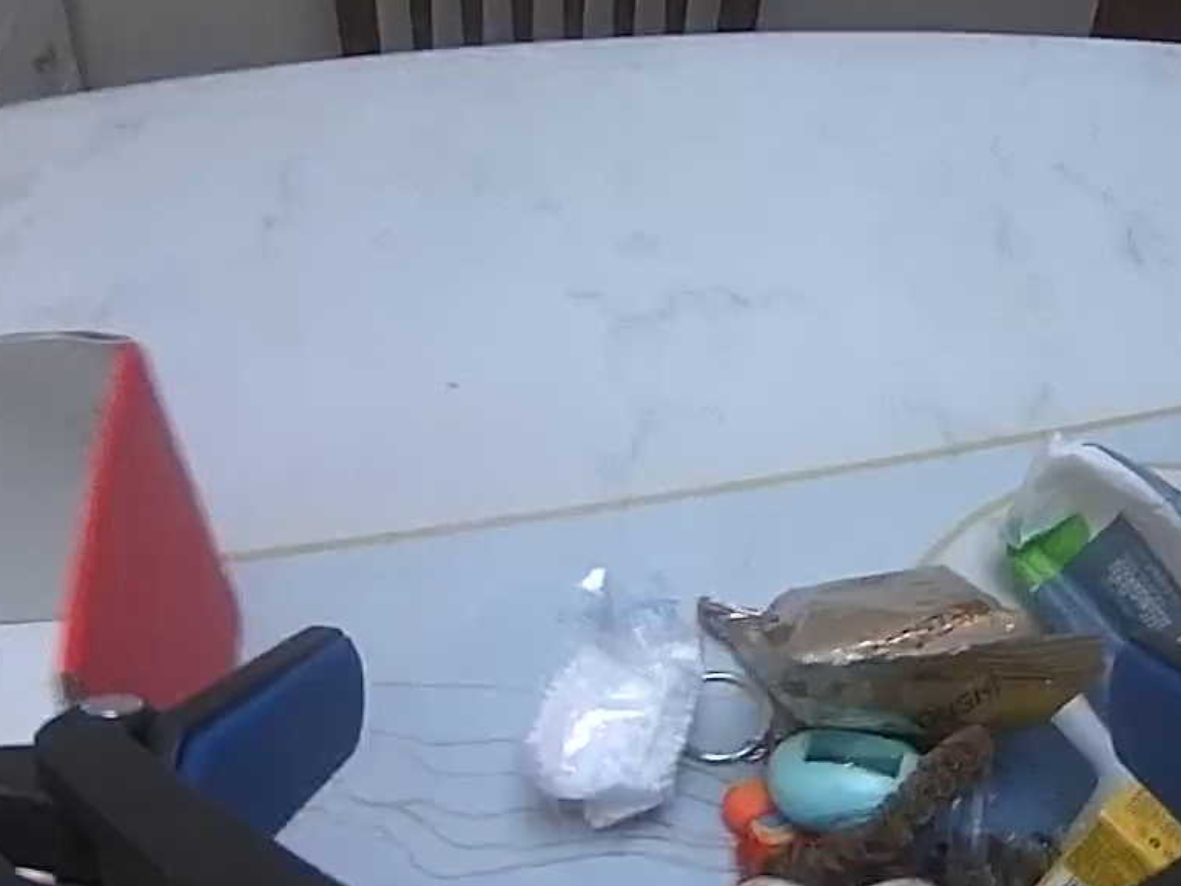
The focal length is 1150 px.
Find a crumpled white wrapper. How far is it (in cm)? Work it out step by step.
Position in the image: (615, 718)
Edge pixels: (549, 679), (690, 735)
Size in pixels = √((690 − 549)² + (735 − 679)²) = 152 px
Physical size ≈ 3.7 cm
Depth = focal length × physical size / size in pixels = 1150 × 3.7 / 152 = 28.0 cm
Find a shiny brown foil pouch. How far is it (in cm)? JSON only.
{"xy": [893, 634], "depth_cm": 26.0}
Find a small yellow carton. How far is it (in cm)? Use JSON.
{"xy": [1117, 849], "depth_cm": 22.6}
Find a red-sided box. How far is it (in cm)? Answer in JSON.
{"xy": [145, 557], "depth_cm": 22.3}
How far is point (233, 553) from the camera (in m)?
0.321
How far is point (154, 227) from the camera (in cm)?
42.8
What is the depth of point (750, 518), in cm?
35.5
